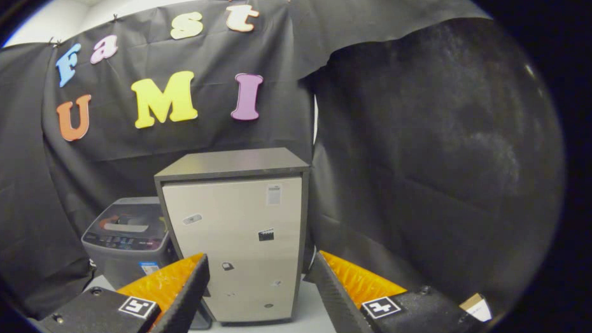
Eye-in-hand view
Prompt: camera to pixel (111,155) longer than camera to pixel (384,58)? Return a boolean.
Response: true

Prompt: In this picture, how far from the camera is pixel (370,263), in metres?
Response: 0.67

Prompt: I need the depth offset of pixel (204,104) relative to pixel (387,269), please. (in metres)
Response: 0.25

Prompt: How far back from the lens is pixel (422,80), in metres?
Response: 0.39

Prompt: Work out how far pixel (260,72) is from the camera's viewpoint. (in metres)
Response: 0.88

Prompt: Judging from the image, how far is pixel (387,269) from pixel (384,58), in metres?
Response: 0.78

